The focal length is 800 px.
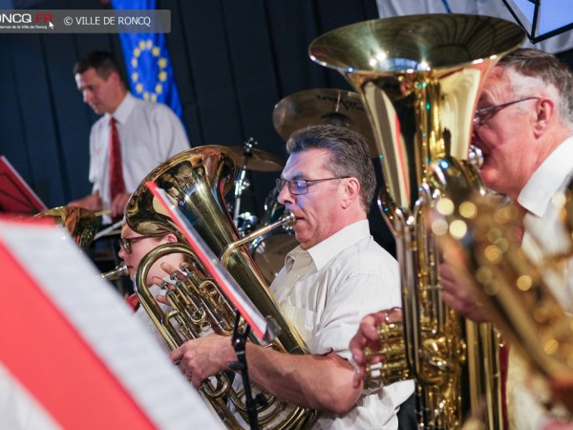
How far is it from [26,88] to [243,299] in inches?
234

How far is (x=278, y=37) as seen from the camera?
513 centimetres

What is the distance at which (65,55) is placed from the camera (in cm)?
663

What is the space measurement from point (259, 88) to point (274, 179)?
2.02ft

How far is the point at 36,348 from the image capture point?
2.64ft

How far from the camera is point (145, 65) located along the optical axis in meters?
5.89

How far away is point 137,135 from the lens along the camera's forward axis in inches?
208

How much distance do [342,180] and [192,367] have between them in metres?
0.77

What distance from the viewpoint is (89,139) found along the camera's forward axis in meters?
6.58

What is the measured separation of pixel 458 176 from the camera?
4.54 ft

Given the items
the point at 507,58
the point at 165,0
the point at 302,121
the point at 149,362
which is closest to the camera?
the point at 149,362

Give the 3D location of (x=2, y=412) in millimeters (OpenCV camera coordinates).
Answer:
(-433, 300, 1222)

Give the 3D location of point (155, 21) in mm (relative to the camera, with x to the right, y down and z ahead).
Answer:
(-946, -1393, 5774)

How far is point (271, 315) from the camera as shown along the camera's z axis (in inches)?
89.9

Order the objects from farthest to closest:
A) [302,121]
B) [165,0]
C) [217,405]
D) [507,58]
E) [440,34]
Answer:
1. [165,0]
2. [302,121]
3. [217,405]
4. [507,58]
5. [440,34]

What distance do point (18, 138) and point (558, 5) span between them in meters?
5.21

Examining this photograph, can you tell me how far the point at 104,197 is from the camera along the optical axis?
547cm

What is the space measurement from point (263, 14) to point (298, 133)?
2676 millimetres

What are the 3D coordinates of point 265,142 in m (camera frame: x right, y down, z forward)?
(-0.14, -0.48, 5.29)

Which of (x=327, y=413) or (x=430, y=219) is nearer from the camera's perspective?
(x=430, y=219)

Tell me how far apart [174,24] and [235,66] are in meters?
0.67

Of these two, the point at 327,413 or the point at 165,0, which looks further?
the point at 165,0

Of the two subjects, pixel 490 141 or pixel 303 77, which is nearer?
pixel 490 141
